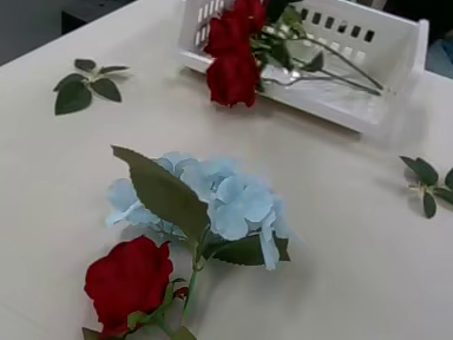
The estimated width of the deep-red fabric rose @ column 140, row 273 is 0.067 metres.
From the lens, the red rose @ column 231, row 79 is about 0.649 metres away.
